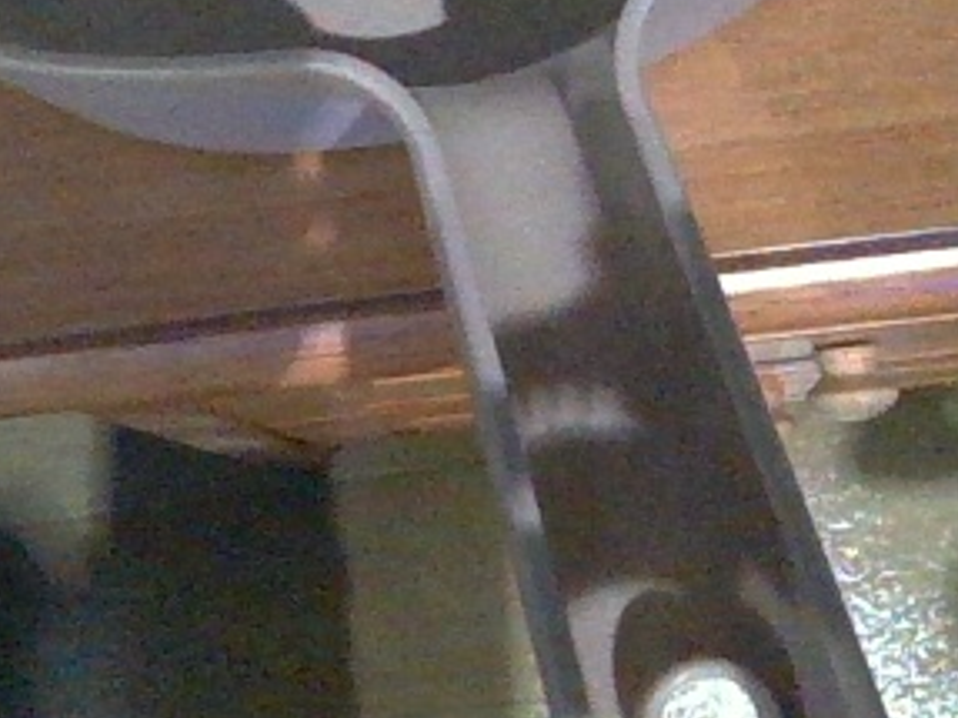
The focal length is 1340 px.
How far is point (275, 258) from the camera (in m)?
0.227
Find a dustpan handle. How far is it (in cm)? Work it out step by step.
Pixel: (662, 539)
Edges: (528, 620), (815, 531)
Apparent size = √((815 − 528)² + (620 − 531)²) = 300 px
True size ≈ 2.9 cm
Depth = focal length × true size / apparent size = 1340 × 2.9 / 300 = 13.0 cm
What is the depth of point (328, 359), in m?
0.227
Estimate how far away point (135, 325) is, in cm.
22.9
